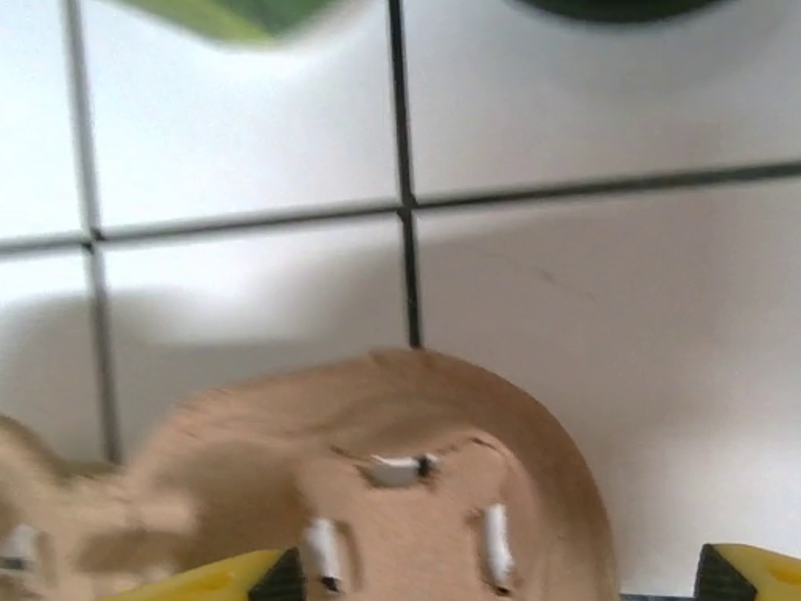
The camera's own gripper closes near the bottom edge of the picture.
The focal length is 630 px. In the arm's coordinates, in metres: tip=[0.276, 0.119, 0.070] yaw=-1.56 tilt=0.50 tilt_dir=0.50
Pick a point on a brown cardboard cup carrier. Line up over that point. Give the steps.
Brown cardboard cup carrier: at (255, 461)
Spot straight below the gripper: (524, 538)
Offset right in the image ~ -0.066 m
Offset up in the image ~ 0.009 m
Image right, in the arm's axes = (cos(yaw), sin(yaw)) = (cos(-1.56), sin(-1.56)) = (0.011, -1.000)
Image up, in the arm's axes = (-sin(yaw), cos(yaw)) = (1.000, 0.011)
Move = offset right * image right + offset up * image up = -0.066 * (0.011, -1.000) + 0.009 * (1.000, 0.011) = (0.008, 0.066) m
New position = tip + move = (0.276, 0.119) + (0.008, 0.066) = (0.284, 0.185) m
Distance to move = sqrt(0.008**2 + 0.066**2) = 0.066 m
Lined up before the move (within 0.02 m)? 0.066 >= 0.02, so no
